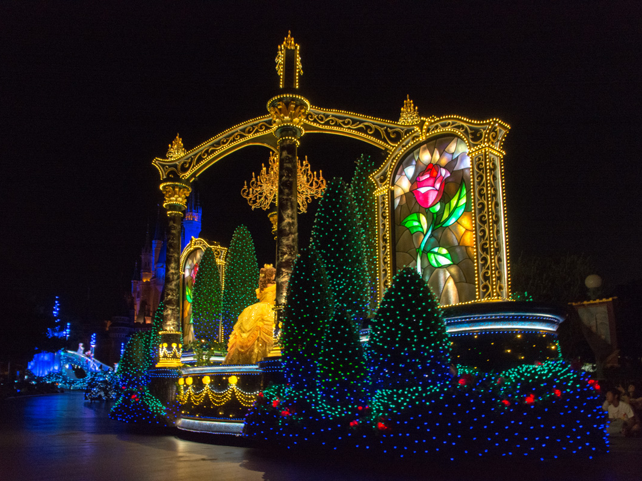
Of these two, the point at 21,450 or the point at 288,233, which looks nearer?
the point at 21,450

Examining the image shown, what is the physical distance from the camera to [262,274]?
1510 cm

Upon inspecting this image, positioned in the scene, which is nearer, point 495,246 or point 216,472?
point 216,472

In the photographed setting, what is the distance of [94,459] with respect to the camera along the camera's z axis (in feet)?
28.2

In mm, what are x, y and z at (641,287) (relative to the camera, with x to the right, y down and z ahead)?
(17007, 2503, 28363)

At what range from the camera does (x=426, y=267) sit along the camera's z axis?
1157cm

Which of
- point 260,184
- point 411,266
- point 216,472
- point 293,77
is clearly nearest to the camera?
point 216,472

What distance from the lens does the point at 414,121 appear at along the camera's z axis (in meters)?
13.8

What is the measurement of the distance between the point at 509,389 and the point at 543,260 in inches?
816

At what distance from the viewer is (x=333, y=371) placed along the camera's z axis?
9780mm

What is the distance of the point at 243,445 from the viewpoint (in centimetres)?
1093

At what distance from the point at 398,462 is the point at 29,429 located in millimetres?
10499

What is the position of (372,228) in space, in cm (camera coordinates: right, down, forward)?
(132, -32, 1367)

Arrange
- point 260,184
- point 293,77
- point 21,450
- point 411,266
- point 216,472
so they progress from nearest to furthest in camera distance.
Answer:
point 216,472, point 21,450, point 411,266, point 293,77, point 260,184

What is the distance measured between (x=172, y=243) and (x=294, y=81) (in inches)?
249

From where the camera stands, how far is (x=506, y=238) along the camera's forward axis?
34.8 ft

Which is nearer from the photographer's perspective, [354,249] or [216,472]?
[216,472]

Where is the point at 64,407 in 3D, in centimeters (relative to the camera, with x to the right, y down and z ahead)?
(-1261, 821, 2574)

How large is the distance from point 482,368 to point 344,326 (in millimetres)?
2578

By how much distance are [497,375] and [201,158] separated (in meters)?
11.3

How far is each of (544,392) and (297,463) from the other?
13.2ft

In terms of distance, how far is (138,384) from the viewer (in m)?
17.3

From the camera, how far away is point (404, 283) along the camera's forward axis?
925cm
